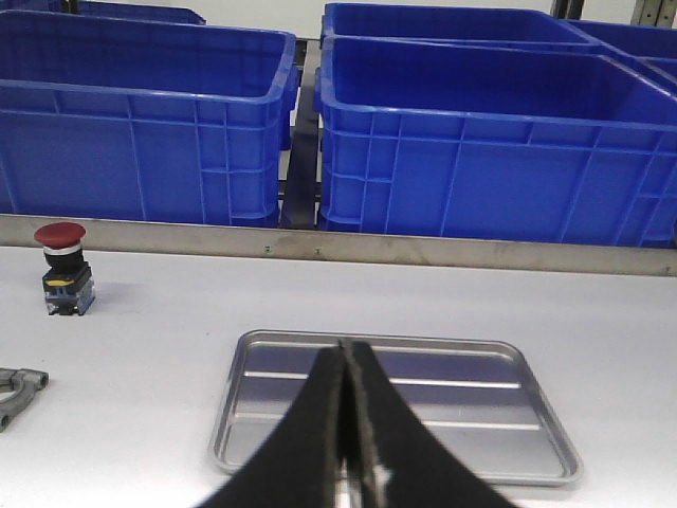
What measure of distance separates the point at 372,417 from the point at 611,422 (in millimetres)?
383

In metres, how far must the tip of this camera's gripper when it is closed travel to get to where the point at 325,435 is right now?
0.039

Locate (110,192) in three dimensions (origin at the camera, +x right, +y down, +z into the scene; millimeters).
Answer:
(-243, -54, 568)

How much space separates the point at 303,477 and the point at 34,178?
0.590 metres

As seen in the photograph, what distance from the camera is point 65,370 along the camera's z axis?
0.403 meters

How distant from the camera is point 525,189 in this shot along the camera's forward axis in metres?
0.572

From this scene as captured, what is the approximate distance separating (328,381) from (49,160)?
552 mm

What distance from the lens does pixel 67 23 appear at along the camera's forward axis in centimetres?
76.3

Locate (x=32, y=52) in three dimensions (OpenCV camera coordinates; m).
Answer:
(-0.449, -0.281, 0.779)

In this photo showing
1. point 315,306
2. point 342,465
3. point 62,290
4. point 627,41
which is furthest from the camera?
point 627,41

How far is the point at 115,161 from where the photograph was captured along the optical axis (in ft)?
1.795

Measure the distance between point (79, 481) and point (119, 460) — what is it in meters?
0.024

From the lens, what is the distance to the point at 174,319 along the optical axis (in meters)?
0.474

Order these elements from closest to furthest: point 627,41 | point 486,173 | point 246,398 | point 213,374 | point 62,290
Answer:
point 246,398 < point 213,374 < point 62,290 < point 486,173 < point 627,41

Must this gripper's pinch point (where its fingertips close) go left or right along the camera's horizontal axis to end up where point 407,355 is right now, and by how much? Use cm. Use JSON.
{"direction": "right", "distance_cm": 5.9}

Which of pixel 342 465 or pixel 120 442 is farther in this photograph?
pixel 120 442

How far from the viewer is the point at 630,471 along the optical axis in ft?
1.148

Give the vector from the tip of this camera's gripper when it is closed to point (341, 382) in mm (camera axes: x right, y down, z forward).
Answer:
(-2, -7, -22)

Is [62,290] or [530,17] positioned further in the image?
[530,17]

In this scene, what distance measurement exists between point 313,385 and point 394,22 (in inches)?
42.93

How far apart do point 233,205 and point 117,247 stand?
0.458 ft

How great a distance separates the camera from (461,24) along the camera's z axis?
3.529ft

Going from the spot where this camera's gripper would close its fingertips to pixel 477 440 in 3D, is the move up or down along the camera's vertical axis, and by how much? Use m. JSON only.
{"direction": "down", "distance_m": 0.105}

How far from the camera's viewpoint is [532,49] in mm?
820

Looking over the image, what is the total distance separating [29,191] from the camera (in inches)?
22.28

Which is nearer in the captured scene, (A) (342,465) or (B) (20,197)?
(A) (342,465)

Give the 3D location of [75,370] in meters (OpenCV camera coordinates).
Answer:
(-0.199, 0.099, 0.404)
